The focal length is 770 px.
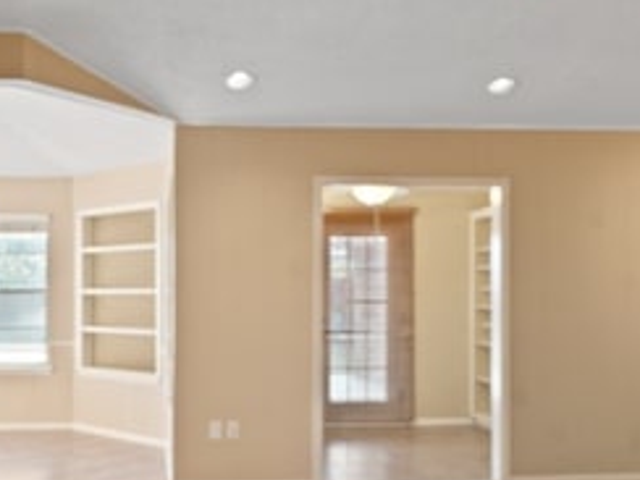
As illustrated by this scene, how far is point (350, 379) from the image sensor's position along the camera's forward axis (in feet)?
24.2

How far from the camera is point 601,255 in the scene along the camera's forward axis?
553 cm

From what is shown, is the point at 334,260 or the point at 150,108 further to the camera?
the point at 334,260

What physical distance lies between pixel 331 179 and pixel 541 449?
7.53 ft

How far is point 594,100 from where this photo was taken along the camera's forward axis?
5250mm

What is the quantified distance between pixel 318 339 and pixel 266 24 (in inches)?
78.3

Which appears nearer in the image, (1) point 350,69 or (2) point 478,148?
(1) point 350,69

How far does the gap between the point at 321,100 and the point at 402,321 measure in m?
3.14

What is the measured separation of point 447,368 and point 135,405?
305cm

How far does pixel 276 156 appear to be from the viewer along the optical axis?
513 cm

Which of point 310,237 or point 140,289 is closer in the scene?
point 310,237

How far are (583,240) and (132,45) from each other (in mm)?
3242

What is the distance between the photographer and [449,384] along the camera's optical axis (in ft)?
25.1

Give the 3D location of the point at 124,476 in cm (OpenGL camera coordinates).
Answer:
(-138, -166, -516)

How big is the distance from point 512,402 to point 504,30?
239cm

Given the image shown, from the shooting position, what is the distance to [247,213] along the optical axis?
16.5ft

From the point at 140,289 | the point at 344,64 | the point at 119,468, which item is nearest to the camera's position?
the point at 344,64

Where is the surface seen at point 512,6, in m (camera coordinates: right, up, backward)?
(0.94, 1.15, -4.23)

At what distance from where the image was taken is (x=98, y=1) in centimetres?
378

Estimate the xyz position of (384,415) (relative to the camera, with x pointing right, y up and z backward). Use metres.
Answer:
(0.59, -1.70, -7.39)

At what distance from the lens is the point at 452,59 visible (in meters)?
4.64

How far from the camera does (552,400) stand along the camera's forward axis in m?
5.37

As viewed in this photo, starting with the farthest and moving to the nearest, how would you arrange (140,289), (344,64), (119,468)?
(140,289) → (119,468) → (344,64)
